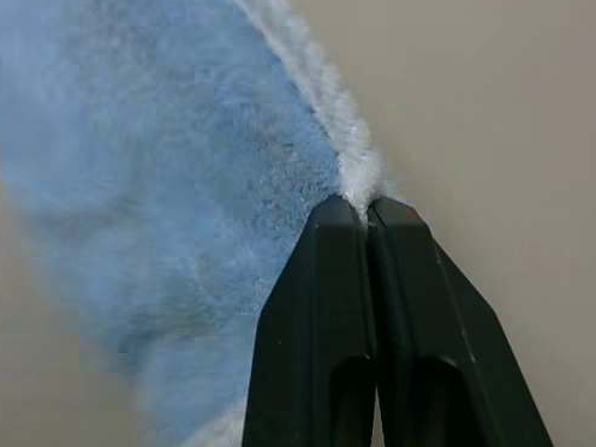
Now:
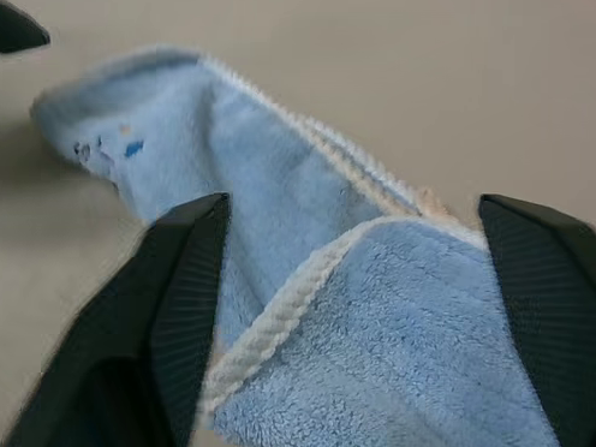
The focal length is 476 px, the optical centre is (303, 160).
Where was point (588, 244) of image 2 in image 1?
on the gripper
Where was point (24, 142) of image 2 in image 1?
out of view
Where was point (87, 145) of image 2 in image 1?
out of view
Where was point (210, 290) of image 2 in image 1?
on the gripper
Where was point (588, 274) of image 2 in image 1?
on the gripper
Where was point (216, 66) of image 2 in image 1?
out of view
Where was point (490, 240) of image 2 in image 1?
on the gripper
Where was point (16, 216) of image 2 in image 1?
out of view
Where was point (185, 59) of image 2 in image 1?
out of view
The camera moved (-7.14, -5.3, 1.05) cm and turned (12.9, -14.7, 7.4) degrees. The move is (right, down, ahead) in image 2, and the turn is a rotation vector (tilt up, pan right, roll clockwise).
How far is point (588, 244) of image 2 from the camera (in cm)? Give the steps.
Same point in image 1: it moves with the camera, so can't triangulate
Depth by eye ≈ 7.3 cm
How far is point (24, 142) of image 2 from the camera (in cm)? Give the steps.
Same point in image 1: out of view, so can't triangulate
Depth by eye ≈ 27.1 cm
